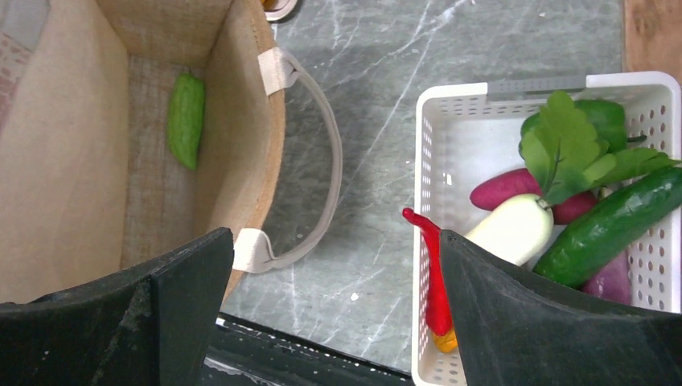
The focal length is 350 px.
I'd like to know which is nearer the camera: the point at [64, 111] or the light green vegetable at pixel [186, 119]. the point at [64, 111]
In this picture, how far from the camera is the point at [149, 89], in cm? 47.9 cm
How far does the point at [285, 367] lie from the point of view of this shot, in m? 0.471 m
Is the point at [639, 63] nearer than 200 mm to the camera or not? no
